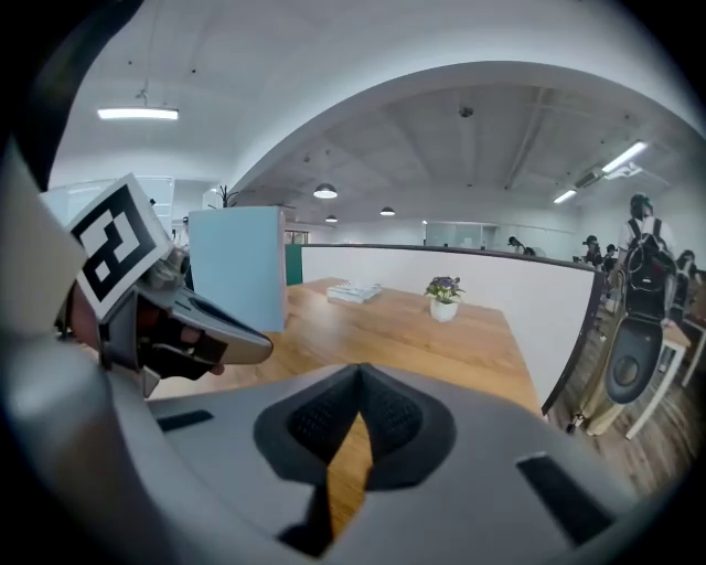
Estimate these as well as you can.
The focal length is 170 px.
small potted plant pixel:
<444, 296>
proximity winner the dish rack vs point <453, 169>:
no dish rack in view
